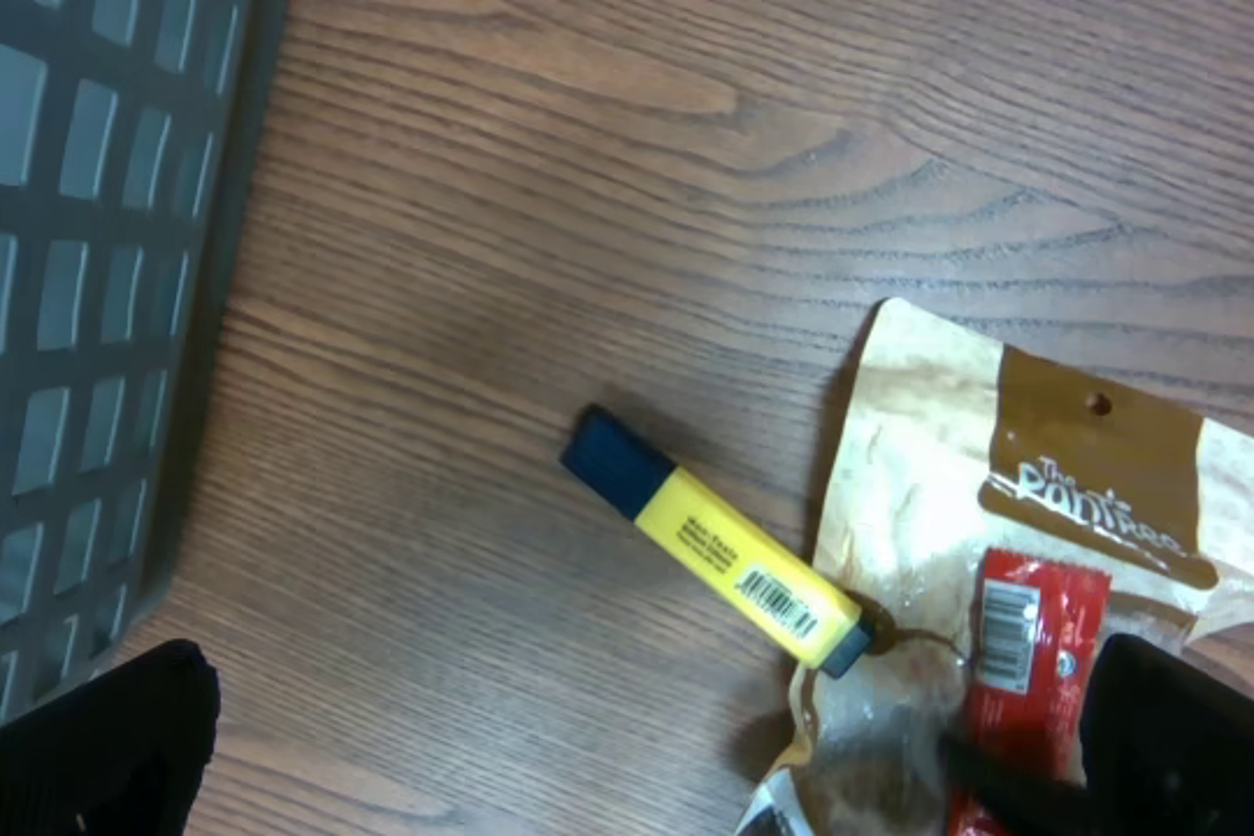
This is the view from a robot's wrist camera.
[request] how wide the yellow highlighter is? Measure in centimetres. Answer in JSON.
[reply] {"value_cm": 2.4}
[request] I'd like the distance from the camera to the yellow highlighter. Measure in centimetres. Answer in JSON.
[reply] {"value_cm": 24.3}
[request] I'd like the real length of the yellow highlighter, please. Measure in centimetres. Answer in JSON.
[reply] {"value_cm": 11.6}
